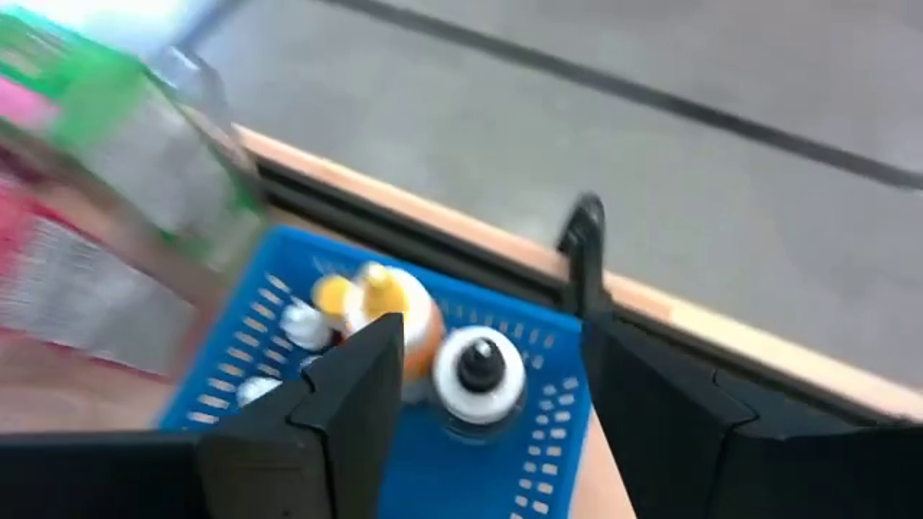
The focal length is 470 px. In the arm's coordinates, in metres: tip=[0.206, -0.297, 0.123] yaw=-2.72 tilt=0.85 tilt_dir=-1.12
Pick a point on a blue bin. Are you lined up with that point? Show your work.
Blue bin: at (501, 480)
Where the gripper would land, going straight down: (494, 393)
Error right in the image ≈ 0.006 m
Error up in the image ≈ -0.023 m
Image right, in the arm's axes = (cos(yaw), sin(yaw)) = (cos(-2.72), sin(-2.72)) = (-0.912, -0.409)
Image up, in the arm's axes = (-sin(yaw), cos(yaw)) = (0.409, -0.912)
Move = error right × image right + error up × image up = 0.006 × (-0.912, -0.409) + (-0.023) × (0.409, -0.912) = (-0.015, 0.019) m
Goal = tip + move = (0.206, -0.297) + (-0.015, 0.019) = (0.191, -0.278) m
Distance to move = √((-0.015)² + 0.019²) = 0.024 m
Lined up (within 0.02 m)? 0.024 ≥ 0.02, so no
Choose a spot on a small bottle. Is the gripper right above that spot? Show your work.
Small bottle: at (479, 369)
Where the gripper would land, going straight down: (494, 393)
Error right in the image ≈ -0.004 m
Error up in the image ≈ 0.007 m
Image right, in the arm's axes = (cos(yaw), sin(yaw)) = (cos(-2.72), sin(-2.72)) = (-0.912, -0.409)
Image up, in the arm's axes = (-sin(yaw), cos(yaw)) = (0.409, -0.912)
Move = error right × image right + error up × image up = -0.004 × (-0.912, -0.409) + 0.007 × (0.409, -0.912) = (0.007, -0.005) m
Goal = tip + move = (0.206, -0.297) + (0.007, -0.005) = (0.213, -0.302) m
Distance to move = √(0.007² + (-0.005)²) = 0.009 m
Lined up (within 0.02 m)? 0.009 < 0.02, so yes
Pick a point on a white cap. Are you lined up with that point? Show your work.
White cap: at (306, 329)
Where the gripper would land, going straight down: (494, 393)
Error right in the image ≈ -0.080 m
Error up in the image ≈ 0.035 m
Image right, in the arm's axes = (cos(yaw), sin(yaw)) = (cos(-2.72), sin(-2.72)) = (-0.912, -0.409)
Image up, in the arm's axes = (-sin(yaw), cos(yaw)) = (0.409, -0.912)
Move = error right × image right + error up × image up = -0.080 × (-0.912, -0.409) + 0.035 × (0.409, -0.912) = (0.087, 0.001) m
Goal = tip + move = (0.206, -0.297) + (0.087, 0.001) = (0.293, -0.296) m
Distance to move = √(0.087² + 0.001²) = 0.087 m
Lined up (within 0.02 m)? 0.087 ≥ 0.02, so no
